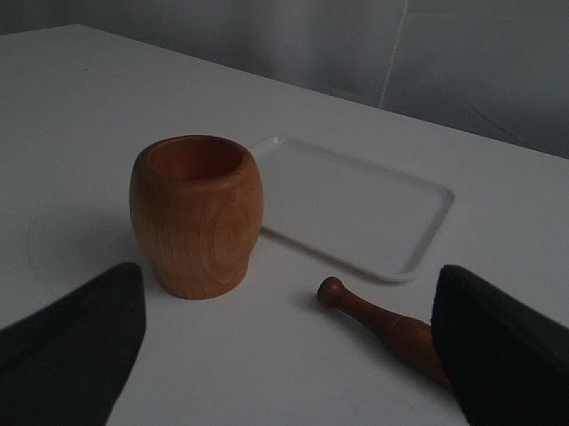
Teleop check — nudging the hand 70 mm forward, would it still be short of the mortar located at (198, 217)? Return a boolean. true
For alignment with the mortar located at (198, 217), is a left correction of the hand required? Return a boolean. true
